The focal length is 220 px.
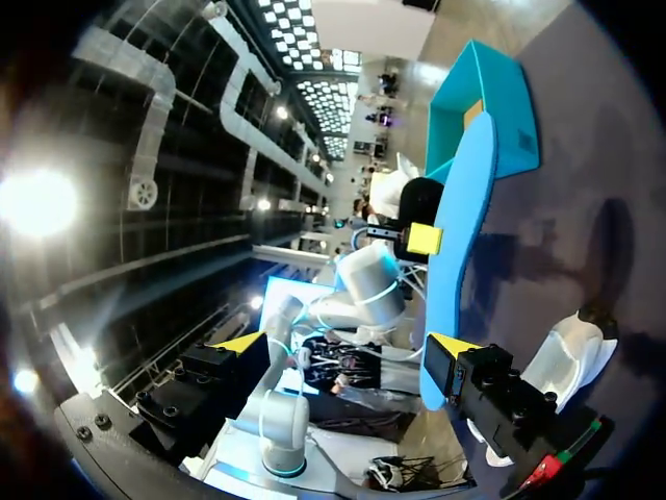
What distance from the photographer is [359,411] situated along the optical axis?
7.566 ft

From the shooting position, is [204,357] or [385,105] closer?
[204,357]

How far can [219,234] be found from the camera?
5.453 meters

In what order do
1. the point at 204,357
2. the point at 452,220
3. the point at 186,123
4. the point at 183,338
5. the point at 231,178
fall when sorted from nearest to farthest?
the point at 204,357
the point at 452,220
the point at 186,123
the point at 183,338
the point at 231,178

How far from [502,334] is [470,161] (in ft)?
1.303

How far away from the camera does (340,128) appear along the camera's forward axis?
720.8 cm

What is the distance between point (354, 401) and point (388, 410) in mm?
479

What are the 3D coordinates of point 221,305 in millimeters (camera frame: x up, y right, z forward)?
(-1449, -3715, 5551)

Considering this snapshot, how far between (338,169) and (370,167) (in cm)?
123.4

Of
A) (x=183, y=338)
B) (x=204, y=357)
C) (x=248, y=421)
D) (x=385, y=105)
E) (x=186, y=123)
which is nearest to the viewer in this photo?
(x=204, y=357)

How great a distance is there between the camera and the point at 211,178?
467.9cm

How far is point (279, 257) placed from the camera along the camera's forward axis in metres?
6.583

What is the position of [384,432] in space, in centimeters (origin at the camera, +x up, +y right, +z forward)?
(-236.2, 49.0, 220.6)

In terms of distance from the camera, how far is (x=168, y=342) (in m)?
3.574

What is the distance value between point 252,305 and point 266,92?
6.841 m

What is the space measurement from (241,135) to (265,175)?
6.175 ft

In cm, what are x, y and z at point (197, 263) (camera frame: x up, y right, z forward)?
(-17.2, -383.4, 463.3)

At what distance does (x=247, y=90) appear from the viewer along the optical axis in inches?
172.46

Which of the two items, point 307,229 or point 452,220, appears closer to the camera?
point 452,220

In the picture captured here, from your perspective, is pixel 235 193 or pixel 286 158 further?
pixel 286 158

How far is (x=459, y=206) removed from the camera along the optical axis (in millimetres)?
140

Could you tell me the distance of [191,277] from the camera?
4455 millimetres

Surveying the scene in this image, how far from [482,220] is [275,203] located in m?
7.690
